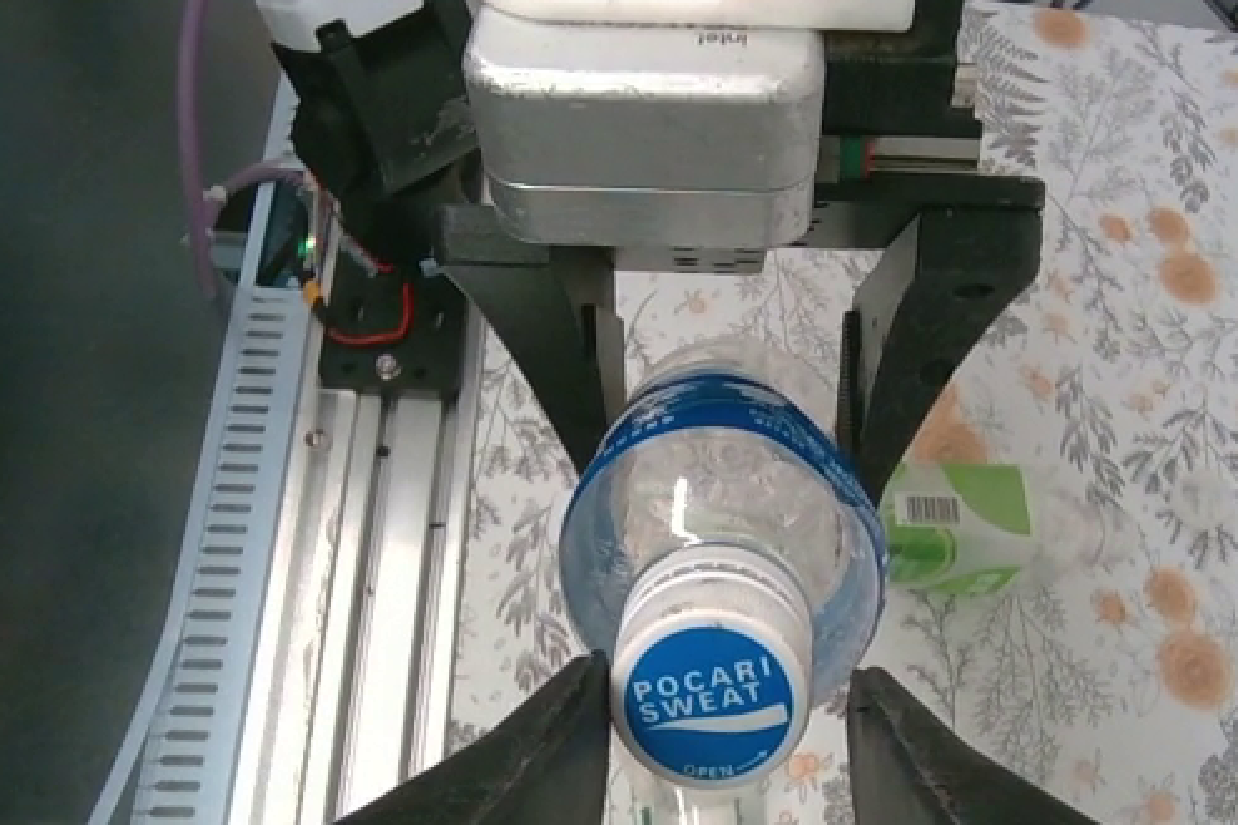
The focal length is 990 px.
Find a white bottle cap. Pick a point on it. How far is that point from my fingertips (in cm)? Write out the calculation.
Where the fingertips would meet: pixel (727, 687), depth: about 14.9 cm
White bottle cap: pixel (715, 638), depth: about 13.9 cm
Forward = object depth - fingertip depth = 13.9 - 14.9 = -1.0 cm
Right of the fingertips: about -0.2 cm
Down from the fingertips: about -0.8 cm
Distance = sqrt(forward^2 + right^2 + down^2) = sqrt((-1.0)^2 + (-0.2)^2 + (-0.8)^2) = 1.3 cm
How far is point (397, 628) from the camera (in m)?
0.464
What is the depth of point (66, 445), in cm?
47.4
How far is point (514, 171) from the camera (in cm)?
11.9
